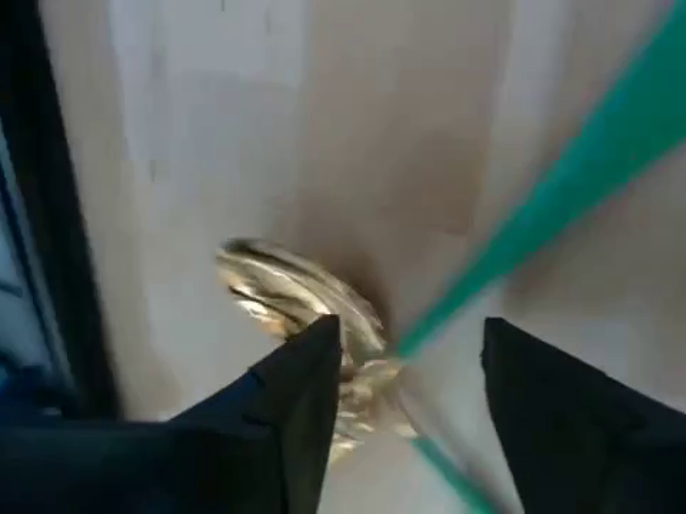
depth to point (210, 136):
14 cm
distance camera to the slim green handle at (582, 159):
10 cm
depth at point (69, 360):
21 cm
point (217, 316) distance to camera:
17 cm
